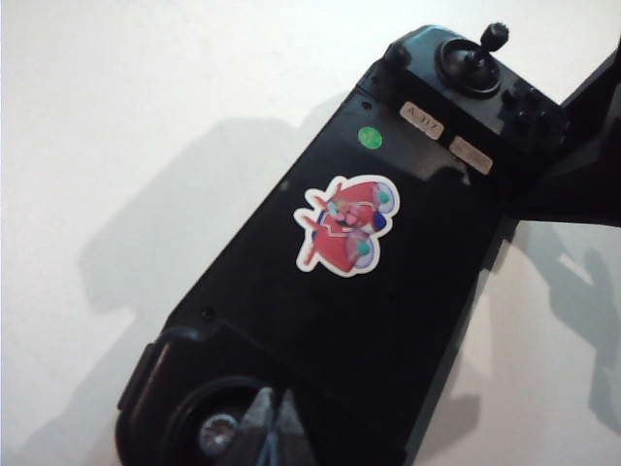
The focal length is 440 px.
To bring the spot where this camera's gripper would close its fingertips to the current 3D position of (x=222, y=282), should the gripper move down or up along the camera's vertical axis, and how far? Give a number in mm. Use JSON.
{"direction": "up", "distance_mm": 23}

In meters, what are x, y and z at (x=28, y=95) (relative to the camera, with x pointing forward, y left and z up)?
(0.160, 0.105, 0.050)

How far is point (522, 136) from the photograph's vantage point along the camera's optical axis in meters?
0.190

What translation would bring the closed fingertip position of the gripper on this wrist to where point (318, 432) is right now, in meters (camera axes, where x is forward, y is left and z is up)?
(0.031, -0.009, -0.019)

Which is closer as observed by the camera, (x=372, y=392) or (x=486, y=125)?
(x=372, y=392)

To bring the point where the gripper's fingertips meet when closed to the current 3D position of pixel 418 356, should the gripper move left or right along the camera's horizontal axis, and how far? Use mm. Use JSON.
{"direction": "right", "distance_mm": 43}

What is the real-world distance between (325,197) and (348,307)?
4.1 centimetres

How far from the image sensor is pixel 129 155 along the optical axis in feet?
0.546

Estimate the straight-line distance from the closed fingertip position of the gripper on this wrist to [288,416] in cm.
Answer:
1.0

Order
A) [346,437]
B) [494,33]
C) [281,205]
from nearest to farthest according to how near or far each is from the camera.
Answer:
[346,437]
[281,205]
[494,33]

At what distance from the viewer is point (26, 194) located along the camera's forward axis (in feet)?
0.491

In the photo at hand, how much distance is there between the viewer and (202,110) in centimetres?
18.4

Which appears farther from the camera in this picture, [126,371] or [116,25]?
[116,25]

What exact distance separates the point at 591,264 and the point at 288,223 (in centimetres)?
17.7

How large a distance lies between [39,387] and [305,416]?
0.265 feet

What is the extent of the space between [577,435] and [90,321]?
206mm

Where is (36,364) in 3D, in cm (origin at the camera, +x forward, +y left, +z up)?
(13.5, 8.6, -4.0)

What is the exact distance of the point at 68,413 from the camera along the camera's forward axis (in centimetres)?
13.4

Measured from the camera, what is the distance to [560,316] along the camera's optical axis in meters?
0.216

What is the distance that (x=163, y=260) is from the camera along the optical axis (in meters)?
0.158

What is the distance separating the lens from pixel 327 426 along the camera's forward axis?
12.8cm

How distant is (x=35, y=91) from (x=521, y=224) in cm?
22.3

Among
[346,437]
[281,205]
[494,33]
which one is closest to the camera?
[346,437]

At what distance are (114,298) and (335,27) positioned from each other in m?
0.168

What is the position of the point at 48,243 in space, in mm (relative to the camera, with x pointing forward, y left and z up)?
(147, 90, -3)

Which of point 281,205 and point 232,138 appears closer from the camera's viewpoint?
point 281,205

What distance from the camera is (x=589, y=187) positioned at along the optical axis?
168 mm
